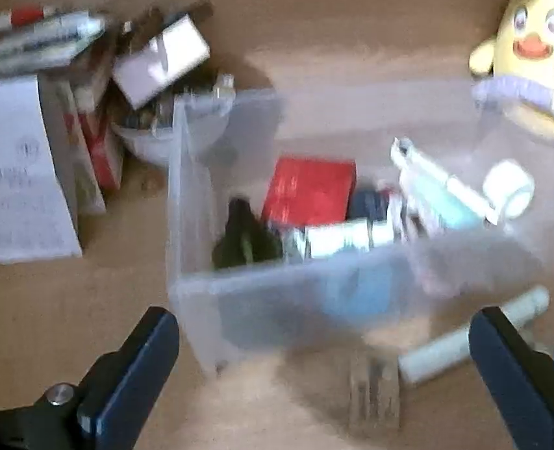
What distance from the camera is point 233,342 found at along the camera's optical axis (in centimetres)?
18.6

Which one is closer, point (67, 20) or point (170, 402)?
point (170, 402)

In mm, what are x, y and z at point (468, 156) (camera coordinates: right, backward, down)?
(176, -335, -63)

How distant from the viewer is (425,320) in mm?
217

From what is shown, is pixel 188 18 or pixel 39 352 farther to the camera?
pixel 188 18

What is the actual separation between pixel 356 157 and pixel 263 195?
0.08 meters

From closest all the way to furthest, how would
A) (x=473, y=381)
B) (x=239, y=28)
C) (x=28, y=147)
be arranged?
(x=473, y=381), (x=28, y=147), (x=239, y=28)

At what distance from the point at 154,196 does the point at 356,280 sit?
0.658ft

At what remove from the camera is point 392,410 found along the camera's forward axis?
0.17m

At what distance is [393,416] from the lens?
0.17 meters

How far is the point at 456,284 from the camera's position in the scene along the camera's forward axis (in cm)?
19.7

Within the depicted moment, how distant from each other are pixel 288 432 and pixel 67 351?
138 mm

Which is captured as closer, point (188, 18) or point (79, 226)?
point (188, 18)

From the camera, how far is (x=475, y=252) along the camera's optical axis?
0.18 m

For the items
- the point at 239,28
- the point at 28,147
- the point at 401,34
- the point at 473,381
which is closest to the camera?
the point at 473,381

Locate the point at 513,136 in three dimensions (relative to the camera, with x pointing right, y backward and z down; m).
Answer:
(0.187, -0.273, -0.070)

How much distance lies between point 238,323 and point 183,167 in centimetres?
9.2

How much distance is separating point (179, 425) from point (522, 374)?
0.540 ft

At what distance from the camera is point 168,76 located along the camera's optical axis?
0.28 metres

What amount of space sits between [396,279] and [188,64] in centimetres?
21.7

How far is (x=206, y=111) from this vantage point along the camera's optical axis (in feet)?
0.88

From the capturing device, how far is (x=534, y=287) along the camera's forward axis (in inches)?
8.88

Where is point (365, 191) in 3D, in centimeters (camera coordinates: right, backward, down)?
(5.8, -25.5, -2.2)
